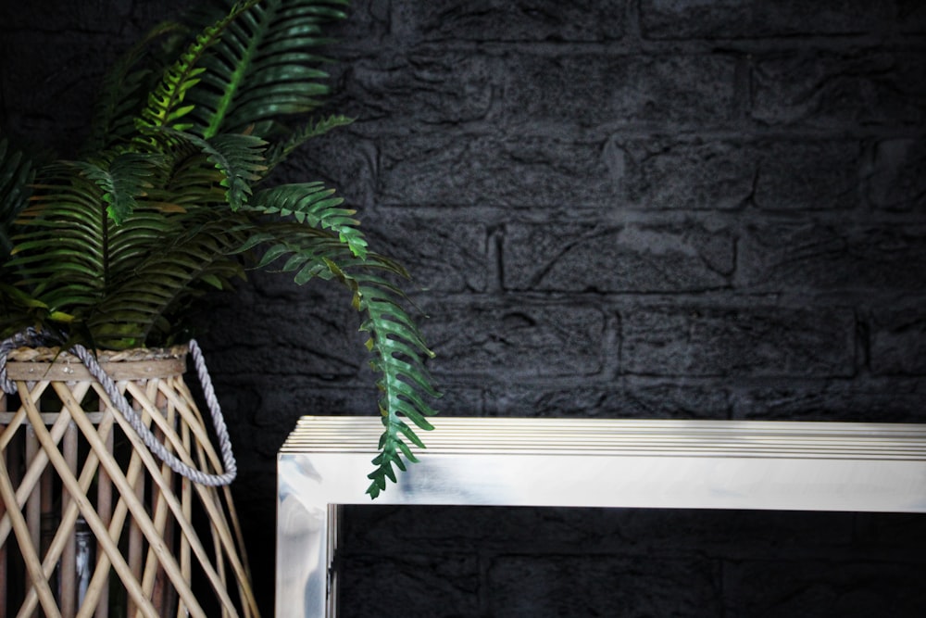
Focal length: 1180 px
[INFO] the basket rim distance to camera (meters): 0.896
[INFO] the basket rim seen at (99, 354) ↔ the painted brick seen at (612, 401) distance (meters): 0.479
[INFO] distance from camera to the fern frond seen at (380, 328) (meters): 0.819
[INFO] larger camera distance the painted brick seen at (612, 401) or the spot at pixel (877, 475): painted brick seen at (612, 401)
